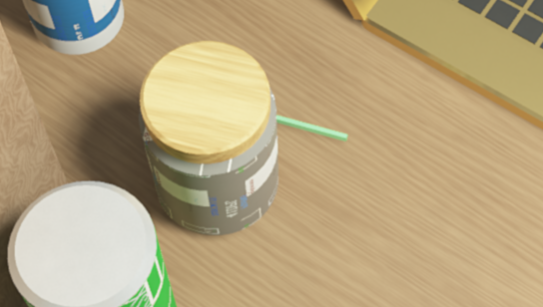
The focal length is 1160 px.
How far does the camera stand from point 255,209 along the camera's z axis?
634 millimetres

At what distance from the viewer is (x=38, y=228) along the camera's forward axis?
523 mm

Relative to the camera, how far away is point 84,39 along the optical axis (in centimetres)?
69.4

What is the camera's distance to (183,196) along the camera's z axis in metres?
0.606

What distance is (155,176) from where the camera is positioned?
61.7cm

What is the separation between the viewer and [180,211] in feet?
2.063

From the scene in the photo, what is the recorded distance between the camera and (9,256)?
521 millimetres

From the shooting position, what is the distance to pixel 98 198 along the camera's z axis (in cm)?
52.9
